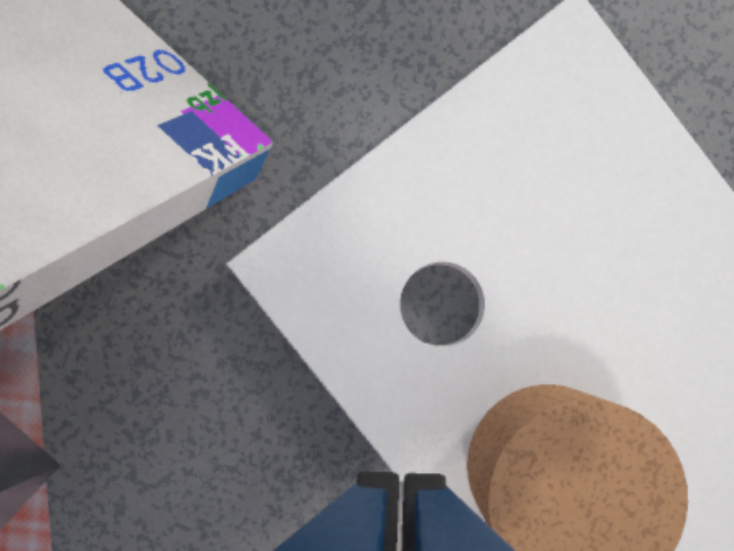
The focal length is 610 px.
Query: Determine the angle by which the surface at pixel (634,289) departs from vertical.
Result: around 90 degrees
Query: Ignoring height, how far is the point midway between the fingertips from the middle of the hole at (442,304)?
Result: around 4 cm
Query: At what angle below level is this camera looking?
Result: around 85 degrees
